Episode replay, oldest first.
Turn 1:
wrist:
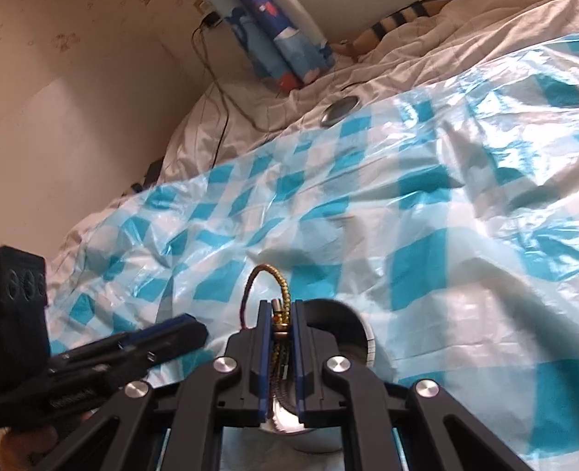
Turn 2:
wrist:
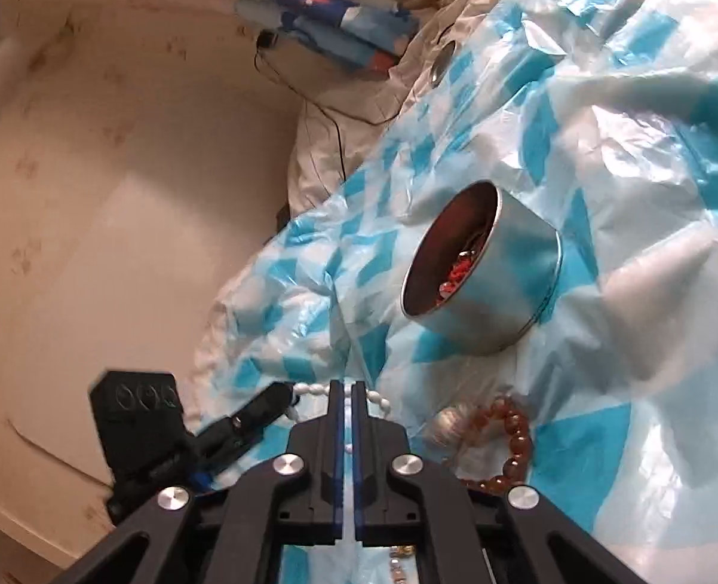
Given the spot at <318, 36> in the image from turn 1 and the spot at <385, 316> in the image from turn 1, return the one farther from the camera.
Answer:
The spot at <318, 36> in the image from turn 1
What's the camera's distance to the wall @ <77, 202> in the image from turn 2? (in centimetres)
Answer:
84.8 cm
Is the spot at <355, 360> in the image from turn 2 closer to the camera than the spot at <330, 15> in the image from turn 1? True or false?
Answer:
True
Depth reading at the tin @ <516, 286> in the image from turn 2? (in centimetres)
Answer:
17.2 cm
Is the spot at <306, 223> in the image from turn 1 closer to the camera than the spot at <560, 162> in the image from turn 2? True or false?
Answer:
False
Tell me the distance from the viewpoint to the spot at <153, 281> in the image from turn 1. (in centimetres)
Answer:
45.5 cm
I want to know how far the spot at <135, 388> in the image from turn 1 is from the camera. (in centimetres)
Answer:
6.3 cm
